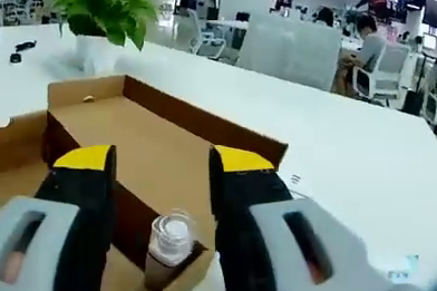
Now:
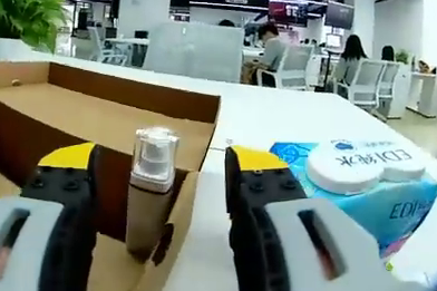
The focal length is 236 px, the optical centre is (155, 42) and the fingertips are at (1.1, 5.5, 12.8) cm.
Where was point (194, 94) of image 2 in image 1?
[256, 134]
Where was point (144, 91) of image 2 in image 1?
[208, 121]
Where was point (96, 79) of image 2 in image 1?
[166, 101]
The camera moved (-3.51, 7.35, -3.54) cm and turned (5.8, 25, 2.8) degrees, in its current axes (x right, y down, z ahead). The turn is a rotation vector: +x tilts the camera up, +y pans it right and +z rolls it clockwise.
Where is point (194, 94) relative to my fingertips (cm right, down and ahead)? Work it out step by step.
In image 1: (256, 134)
Lens distortion: too large to triangulate
Estimated depth: about 31.0 cm
Right of the camera: about 5.3 cm
Down from the camera: about 7.0 cm
From the fingertips = (right, down, depth) - fingertips = (5.3, 7.0, 31.0) - (1.1, 5.5, 12.8) = (4.2, 1.5, 18.2) cm
Between the fingers? no
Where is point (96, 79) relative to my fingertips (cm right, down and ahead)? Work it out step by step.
In image 1: (166, 101)
Lens distortion: small
With the camera's turn undone = (166, 101) rotated by (-5.8, -25, -2.8) degrees = (61, 135)
Shift in y = 135 - 79 = 56 px
Pixels from centre = 135 - 42 = 93 px
Depth = (focal length * move down - pixels from centre * move ahead) / shift = (236 * 7.35 - 93 * (-3.54)) / 56 = (1734.6 - (-329.22)) / 56 = 2063.82 / 56 = 36.9 cm
Right of the camera: about -9.5 cm
Down from the camera: about 6.0 cm
From the fingertips = (right, down, depth) - fingertips = (-9.5, 6.0, 36.9) - (1.1, 5.5, 12.8) = (-10.6, 0.5, 24.1) cm
Between the fingers? no
